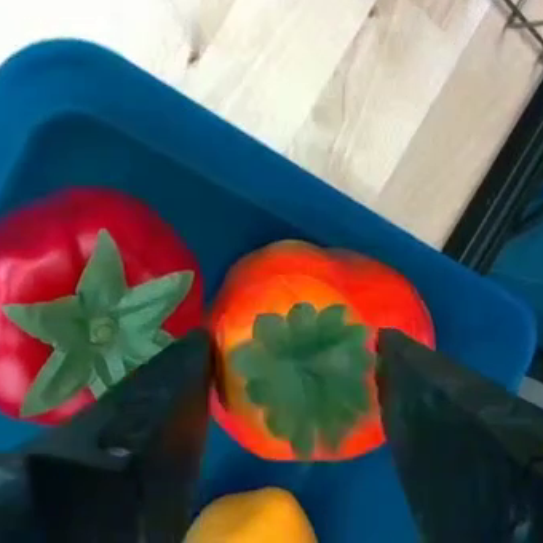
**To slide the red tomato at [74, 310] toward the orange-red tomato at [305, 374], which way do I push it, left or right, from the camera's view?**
Right.

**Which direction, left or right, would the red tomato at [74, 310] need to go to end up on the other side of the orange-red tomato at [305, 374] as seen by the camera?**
Right.

